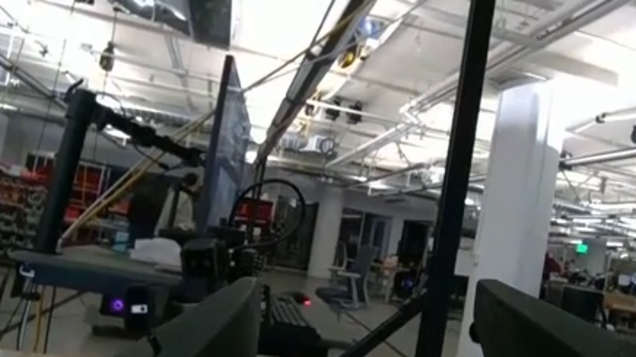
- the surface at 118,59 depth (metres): 4.49
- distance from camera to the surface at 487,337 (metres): 0.09
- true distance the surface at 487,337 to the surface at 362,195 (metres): 5.07
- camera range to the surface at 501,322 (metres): 0.09
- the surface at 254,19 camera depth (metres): 3.90
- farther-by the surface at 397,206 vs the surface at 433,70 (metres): 0.84
